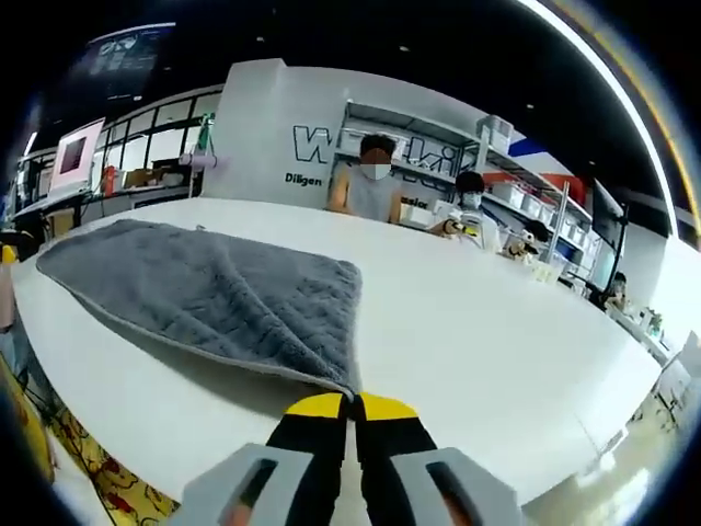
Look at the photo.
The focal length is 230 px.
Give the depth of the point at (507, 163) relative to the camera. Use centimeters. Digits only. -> 194.8
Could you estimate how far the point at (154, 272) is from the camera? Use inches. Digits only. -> 8.5
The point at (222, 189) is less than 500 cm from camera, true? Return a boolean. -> True
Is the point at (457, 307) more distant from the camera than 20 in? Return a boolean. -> False
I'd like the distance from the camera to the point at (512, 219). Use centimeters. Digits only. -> 236.6
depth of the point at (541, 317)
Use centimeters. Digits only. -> 35.6
